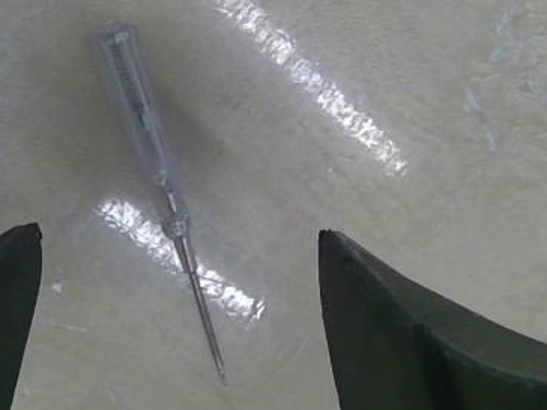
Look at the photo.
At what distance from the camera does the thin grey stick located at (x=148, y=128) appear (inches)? 7.1 in.
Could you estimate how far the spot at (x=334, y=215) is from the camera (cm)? 21.1 cm.
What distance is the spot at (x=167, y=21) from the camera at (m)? 0.171 m.
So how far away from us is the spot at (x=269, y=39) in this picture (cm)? 18.1 cm.
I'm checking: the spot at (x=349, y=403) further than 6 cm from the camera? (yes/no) Yes.
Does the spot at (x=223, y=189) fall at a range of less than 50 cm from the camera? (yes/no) Yes.
